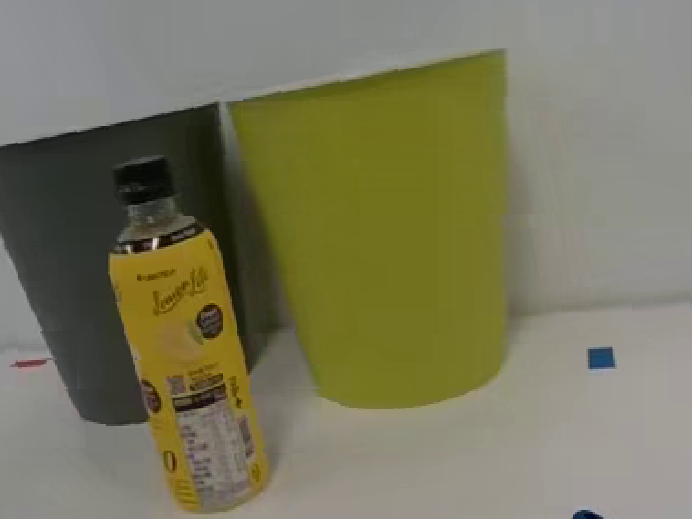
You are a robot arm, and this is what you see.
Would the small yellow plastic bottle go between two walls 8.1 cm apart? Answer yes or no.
Yes

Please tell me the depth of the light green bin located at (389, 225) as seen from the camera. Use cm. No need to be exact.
46 cm

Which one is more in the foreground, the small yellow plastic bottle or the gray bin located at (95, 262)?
The small yellow plastic bottle

